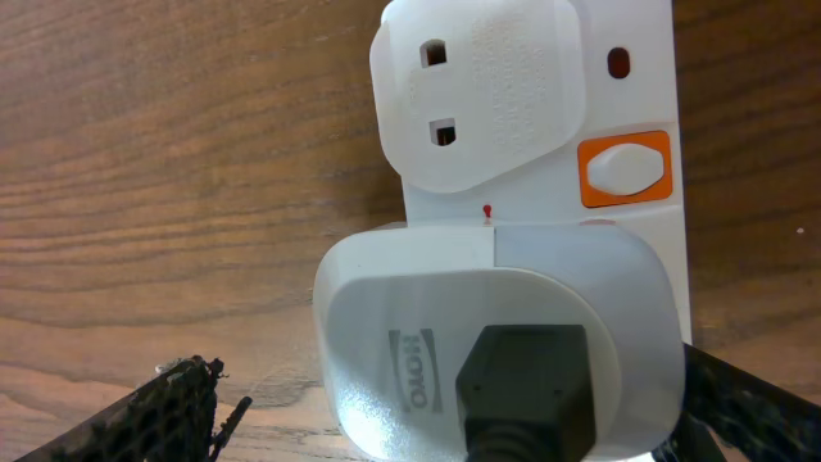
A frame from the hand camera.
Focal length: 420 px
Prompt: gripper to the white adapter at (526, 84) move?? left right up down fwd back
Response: 26mm right, 62mm up and 24mm forward.

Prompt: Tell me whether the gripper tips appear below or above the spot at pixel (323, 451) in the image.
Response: Above.

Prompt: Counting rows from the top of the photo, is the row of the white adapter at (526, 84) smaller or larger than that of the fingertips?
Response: Smaller.

